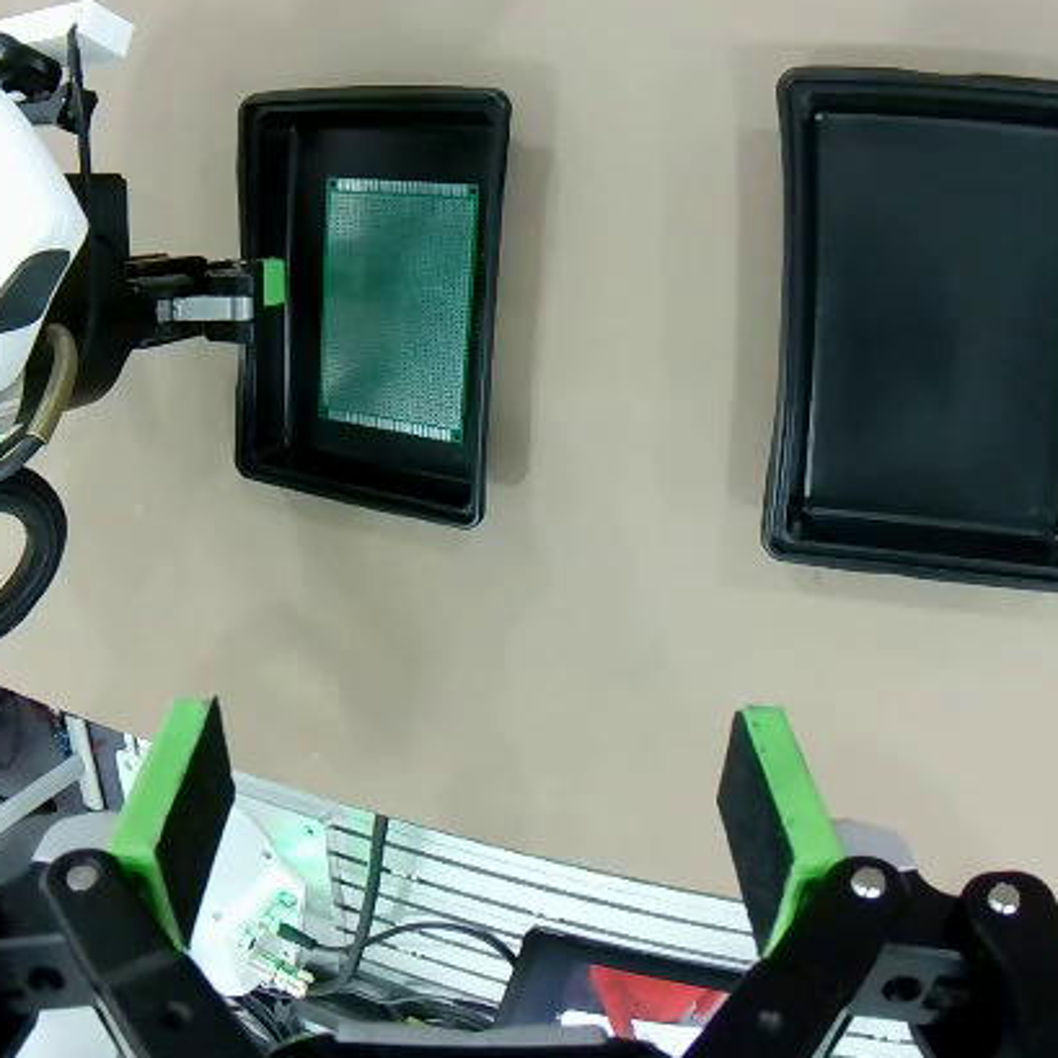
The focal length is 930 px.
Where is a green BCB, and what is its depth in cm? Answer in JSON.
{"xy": [399, 303], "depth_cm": 43.1}
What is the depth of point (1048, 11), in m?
0.280
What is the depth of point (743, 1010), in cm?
7.3
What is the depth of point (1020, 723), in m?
0.350
